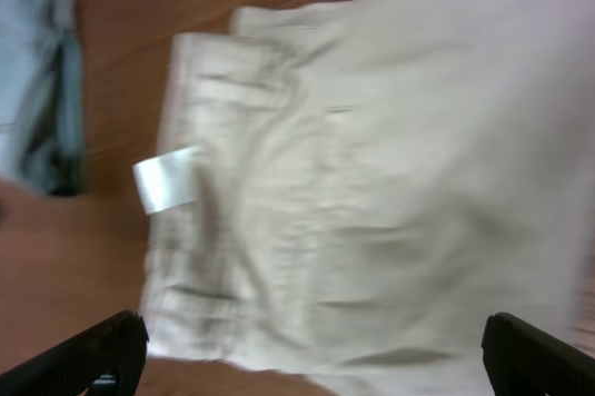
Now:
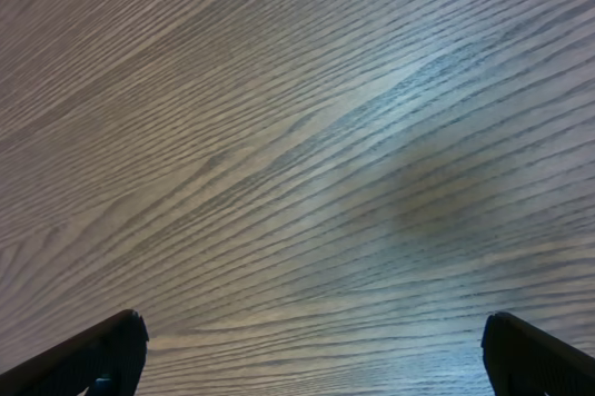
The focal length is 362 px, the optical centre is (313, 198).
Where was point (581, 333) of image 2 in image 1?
out of view
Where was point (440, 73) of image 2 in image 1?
out of view
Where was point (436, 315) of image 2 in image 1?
out of view
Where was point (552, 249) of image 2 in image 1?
out of view
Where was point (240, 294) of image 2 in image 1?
[473, 235]
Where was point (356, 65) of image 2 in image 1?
out of view
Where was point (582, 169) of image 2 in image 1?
out of view
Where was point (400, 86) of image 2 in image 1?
out of view
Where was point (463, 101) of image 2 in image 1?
out of view
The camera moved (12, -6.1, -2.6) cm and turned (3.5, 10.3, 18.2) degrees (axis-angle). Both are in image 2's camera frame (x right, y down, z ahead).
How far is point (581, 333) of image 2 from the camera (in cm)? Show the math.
In image 1: out of view, so can't triangulate
Depth: about 20.5 cm
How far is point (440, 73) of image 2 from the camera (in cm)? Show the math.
In image 1: out of view, so can't triangulate
Depth: about 20.8 cm
